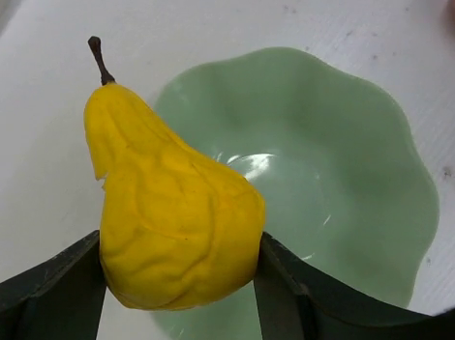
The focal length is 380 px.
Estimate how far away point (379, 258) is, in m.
0.268
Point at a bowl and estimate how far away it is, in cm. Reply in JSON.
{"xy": [317, 135], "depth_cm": 28.8}
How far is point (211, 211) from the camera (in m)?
0.119
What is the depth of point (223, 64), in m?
0.264
